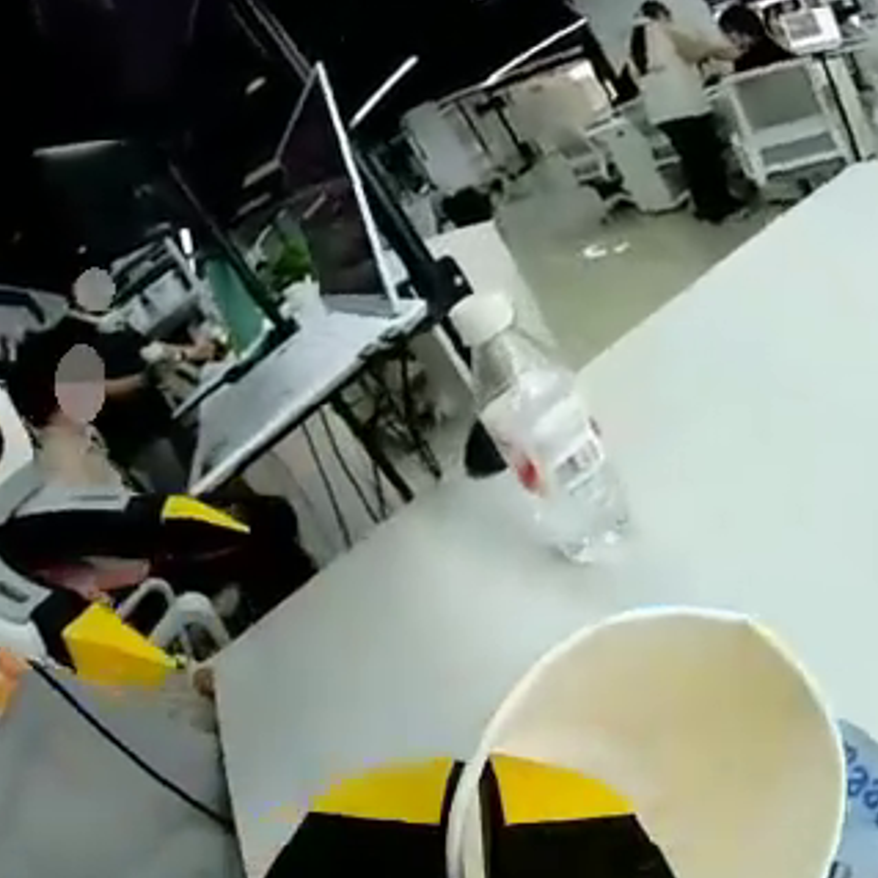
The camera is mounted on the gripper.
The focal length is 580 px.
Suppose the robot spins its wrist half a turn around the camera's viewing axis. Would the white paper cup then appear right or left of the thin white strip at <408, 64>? Left.
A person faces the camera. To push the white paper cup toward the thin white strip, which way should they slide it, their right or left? Right.
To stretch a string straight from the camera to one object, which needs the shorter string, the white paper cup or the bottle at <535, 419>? The white paper cup.
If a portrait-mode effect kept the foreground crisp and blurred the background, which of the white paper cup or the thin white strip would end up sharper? The white paper cup.
